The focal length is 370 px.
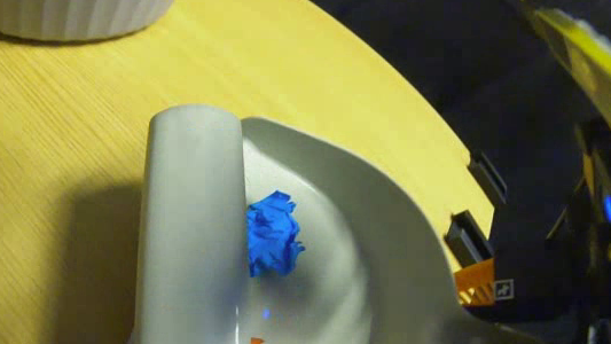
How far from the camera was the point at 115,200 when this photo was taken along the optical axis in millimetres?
185

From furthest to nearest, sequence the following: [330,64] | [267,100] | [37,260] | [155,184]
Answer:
[330,64] → [267,100] → [37,260] → [155,184]

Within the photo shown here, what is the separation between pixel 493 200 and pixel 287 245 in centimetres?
41.9

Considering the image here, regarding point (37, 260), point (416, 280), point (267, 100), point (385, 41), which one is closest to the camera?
point (37, 260)

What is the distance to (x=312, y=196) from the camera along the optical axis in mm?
246

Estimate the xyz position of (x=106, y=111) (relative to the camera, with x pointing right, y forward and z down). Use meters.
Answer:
(-0.123, 0.211, -0.050)

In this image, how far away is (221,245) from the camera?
110mm

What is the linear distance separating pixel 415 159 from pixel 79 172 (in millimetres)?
335

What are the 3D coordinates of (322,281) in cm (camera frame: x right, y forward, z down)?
(1.3, 22.3, 7.6)

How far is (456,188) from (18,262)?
45.6cm

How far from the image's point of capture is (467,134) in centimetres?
83.2

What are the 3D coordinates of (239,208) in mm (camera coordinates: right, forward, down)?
(-23, 123, 14)

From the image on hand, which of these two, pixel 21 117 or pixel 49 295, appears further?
pixel 21 117

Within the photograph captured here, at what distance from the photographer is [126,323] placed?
154 millimetres

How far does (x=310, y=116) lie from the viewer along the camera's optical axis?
32.5 centimetres

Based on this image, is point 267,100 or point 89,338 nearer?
point 89,338

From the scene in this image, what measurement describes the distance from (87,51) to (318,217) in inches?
8.45

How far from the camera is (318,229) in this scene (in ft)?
0.780

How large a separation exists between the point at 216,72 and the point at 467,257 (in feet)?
1.018

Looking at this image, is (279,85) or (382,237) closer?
(382,237)

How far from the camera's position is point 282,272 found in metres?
0.205

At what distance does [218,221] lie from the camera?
11.4 cm

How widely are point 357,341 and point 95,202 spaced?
18.9 cm
